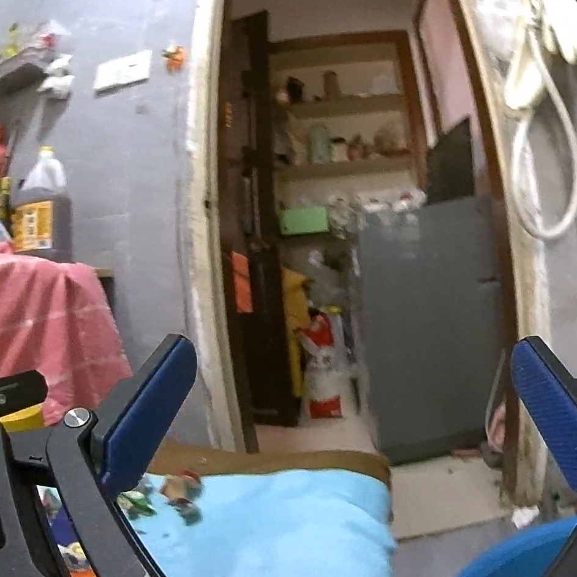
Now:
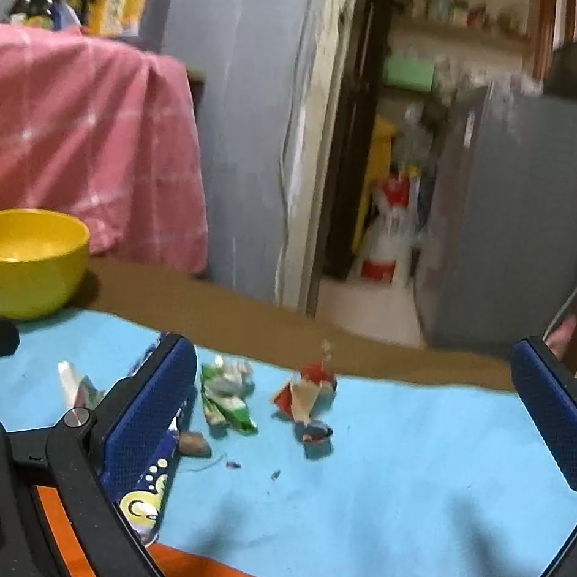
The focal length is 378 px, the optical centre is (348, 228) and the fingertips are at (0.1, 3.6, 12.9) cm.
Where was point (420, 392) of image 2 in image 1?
[260, 477]
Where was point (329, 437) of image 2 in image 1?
[198, 512]
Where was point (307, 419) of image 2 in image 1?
[178, 499]
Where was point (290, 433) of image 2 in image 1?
[175, 512]
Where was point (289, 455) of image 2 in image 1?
[175, 524]
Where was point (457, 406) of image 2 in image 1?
[285, 483]
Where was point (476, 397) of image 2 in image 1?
[301, 475]
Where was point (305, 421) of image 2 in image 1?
[177, 500]
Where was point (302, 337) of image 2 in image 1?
[188, 458]
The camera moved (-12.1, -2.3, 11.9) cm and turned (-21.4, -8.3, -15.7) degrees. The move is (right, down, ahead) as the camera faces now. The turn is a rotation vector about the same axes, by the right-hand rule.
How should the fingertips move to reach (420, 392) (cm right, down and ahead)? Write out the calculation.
Match in image 1: (260, 477)
Lens distortion: too large to triangulate
Estimated depth: about 22.4 cm
Right of the camera: about 4.7 cm
Down from the camera: about 10.6 cm
Offset = (right, down, depth) - fingertips = (4.7, 10.6, 22.4) - (0.1, 3.6, 12.9) = (4.6, 7.0, 9.5) cm
Between the fingers? no
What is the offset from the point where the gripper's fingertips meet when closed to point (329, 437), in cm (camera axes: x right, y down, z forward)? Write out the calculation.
Match in image 1: (198, 512)
Lens distortion: too large to triangulate
Estimated depth: about 17.7 cm
Right of the camera: about -1.0 cm
Down from the camera: about 11.1 cm
Offset = (right, down, depth) - fingertips = (-1.0, 11.1, 17.7) - (0.1, 3.6, 12.9) = (-1.1, 7.5, 4.8) cm
Between the fingers? no
